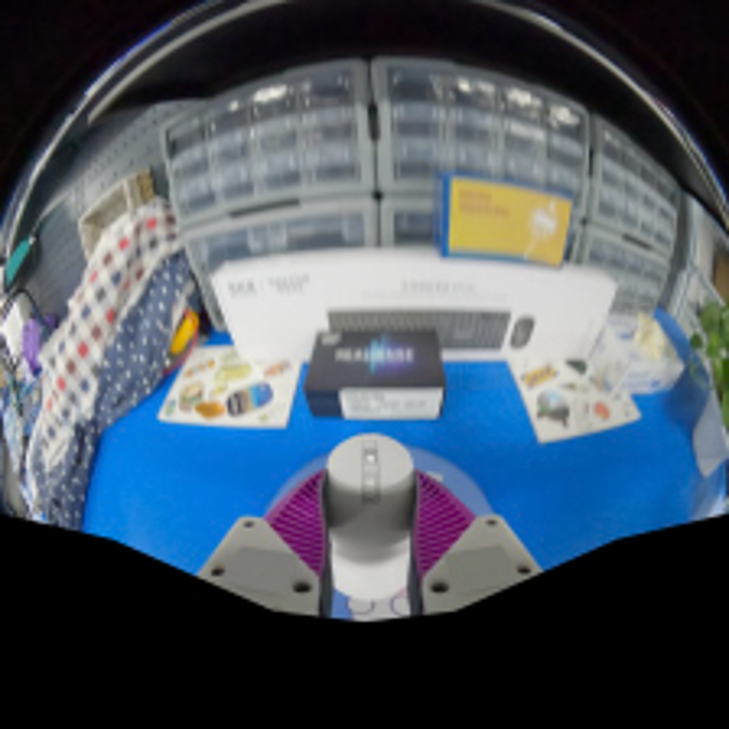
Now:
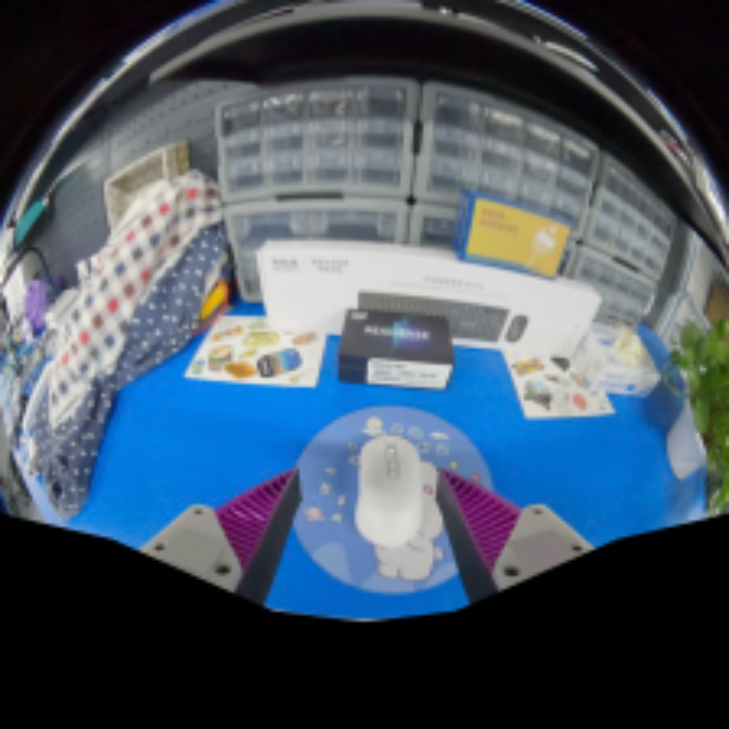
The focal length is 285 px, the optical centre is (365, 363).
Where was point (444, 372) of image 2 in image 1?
[435, 397]
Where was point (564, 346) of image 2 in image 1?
[579, 346]
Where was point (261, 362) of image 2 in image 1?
[231, 400]
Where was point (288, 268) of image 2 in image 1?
[245, 292]
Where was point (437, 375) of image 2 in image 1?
[427, 402]
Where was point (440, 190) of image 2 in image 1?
[411, 178]
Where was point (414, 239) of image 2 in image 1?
[387, 240]
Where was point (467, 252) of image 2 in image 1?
[449, 247]
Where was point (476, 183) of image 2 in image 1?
[452, 164]
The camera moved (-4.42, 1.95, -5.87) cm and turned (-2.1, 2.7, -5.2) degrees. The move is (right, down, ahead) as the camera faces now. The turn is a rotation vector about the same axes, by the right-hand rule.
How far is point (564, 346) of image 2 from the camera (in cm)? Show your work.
Match in image 1: (579, 346)
Lens distortion: too large to triangulate
Estimated depth ≈ 40.5 cm
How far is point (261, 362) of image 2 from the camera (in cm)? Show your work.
Match in image 1: (231, 400)
Lens distortion: too large to triangulate
Estimated depth ≈ 39.2 cm
